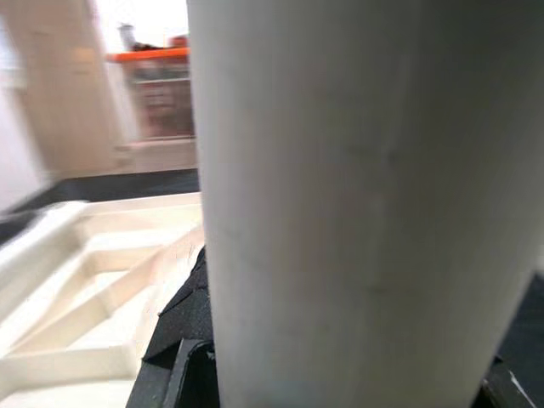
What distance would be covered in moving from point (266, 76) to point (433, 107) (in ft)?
0.062

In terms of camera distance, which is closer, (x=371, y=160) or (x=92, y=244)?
(x=371, y=160)

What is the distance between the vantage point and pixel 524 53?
0.119 feet

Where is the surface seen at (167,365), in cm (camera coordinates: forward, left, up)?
(6.1, 1.9, -2.9)

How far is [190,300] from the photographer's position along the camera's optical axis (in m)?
0.072

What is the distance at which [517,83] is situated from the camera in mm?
37

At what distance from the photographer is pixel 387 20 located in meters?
0.035

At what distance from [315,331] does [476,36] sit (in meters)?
0.042

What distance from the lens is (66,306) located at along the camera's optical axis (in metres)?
0.338

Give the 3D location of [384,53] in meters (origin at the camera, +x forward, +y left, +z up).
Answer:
(0.036, -0.012, 0.016)

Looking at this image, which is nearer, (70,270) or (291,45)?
(291,45)

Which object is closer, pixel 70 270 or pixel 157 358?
pixel 157 358

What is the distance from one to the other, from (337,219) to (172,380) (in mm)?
40

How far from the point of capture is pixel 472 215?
0.043 m

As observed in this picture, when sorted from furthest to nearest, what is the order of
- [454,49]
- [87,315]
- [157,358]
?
[87,315]
[157,358]
[454,49]

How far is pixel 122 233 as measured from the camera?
0.443 metres

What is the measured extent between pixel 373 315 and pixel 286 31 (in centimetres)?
3.8

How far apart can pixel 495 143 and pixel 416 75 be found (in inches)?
0.49

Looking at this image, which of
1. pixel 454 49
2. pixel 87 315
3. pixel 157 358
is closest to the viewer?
pixel 454 49

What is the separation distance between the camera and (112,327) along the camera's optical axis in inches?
12.06

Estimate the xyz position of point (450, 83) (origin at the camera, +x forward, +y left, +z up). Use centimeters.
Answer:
(3.7, -1.9, 1.2)

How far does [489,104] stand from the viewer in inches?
1.48

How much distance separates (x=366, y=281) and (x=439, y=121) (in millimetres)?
22
